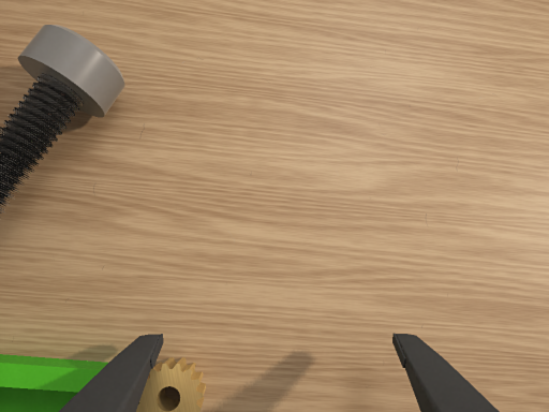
> Work out how far the gear at <176, 380> is from the camera's viewpoint. (Unit: centimeters) Answer in JSON.
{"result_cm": 15.2}
> From the camera, how far is the spot at pixel <375, 150>, in centimeters? Answer in JSON.
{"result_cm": 20.3}
> What's the range from the camera to the bolt at <54, 98>, in centimeters? Answer in JSON.
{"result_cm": 16.4}
> The spot at pixel <401, 97> vs the spot at pixel <399, 372>, which is nearer the lens? Answer in JSON.
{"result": "spot at pixel <399, 372>"}
> Please tell me the depth of the spot at pixel <184, 48> as seen from the camera. (Unit: centimeters) Answer in JSON.
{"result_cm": 20.6}
